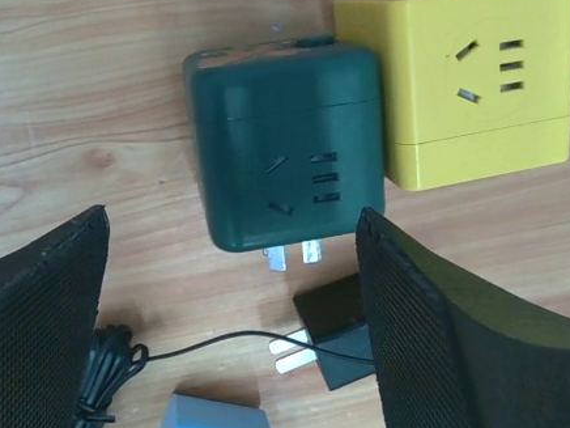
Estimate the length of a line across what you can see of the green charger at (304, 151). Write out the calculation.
Real span: about 5.6 cm
Edges: (198, 165), (382, 142)
Span in the image = sqrt((382 - 198)^2 + (165 - 142)^2) = 185 px
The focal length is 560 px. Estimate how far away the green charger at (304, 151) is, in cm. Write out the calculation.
Depth = focal length * real span / span in the image = 560 * 5.6 / 185 = 17.0 cm
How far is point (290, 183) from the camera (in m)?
0.17
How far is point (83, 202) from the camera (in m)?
0.22
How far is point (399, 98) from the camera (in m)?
0.17
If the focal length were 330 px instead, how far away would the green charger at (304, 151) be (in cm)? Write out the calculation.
Depth = focal length * real span / span in the image = 330 * 5.6 / 185 = 10.0 cm
